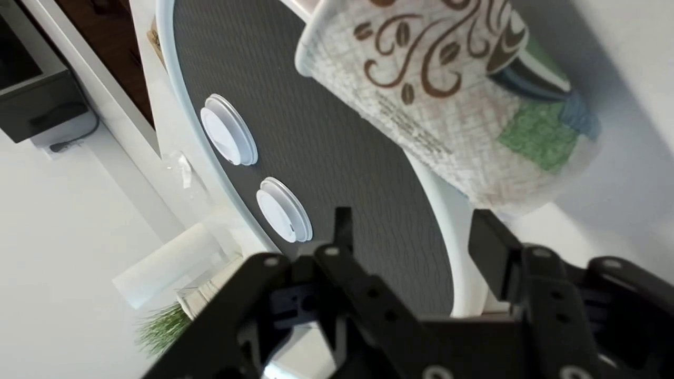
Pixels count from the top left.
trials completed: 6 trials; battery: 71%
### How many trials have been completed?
6 trials have been completed.

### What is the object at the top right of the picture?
It is a paper cup printed with brown swirls and coffee beans.

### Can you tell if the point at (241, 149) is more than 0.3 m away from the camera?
Yes

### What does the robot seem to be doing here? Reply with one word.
Grasping

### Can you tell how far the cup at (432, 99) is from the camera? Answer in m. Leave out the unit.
0.15

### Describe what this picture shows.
A black gripper is near a patterned paper cup, with two white lids lying on a dark grey surface with a pale rim.

